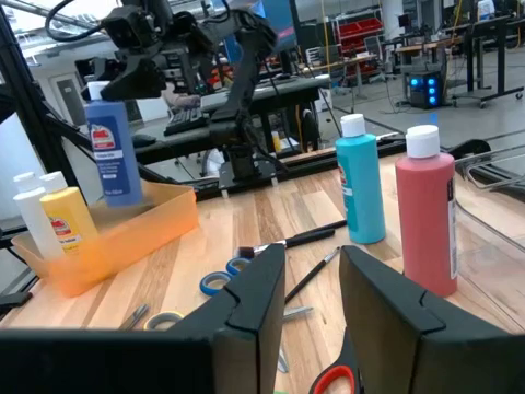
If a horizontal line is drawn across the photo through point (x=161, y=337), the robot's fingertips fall above it.
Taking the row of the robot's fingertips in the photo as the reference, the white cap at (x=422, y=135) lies above it.
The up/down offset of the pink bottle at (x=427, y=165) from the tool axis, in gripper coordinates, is 2.2 cm down.
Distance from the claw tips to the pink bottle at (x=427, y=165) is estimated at 22.5 cm.
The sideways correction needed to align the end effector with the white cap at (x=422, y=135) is 10.9 cm right.
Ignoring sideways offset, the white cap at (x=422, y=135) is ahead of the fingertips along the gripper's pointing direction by 20.3 cm.
